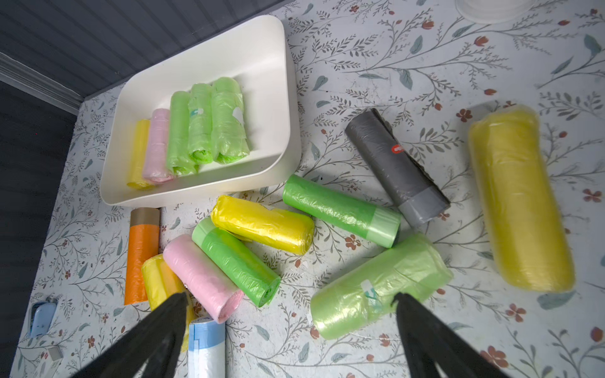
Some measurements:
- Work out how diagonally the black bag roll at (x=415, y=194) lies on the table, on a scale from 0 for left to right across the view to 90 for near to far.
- 62°
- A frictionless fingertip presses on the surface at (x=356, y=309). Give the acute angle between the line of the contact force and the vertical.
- 2°
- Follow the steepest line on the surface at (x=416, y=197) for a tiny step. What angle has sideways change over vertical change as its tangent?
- 82°
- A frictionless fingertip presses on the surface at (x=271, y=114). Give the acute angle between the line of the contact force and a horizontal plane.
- 89°
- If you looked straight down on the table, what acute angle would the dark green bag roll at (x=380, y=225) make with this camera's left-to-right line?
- 23°
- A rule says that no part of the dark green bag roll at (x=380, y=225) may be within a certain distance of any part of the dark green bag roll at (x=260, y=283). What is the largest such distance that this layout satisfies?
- 3.1 inches
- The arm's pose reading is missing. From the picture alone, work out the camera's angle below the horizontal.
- 67°
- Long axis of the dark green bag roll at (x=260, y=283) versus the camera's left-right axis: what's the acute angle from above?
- 33°
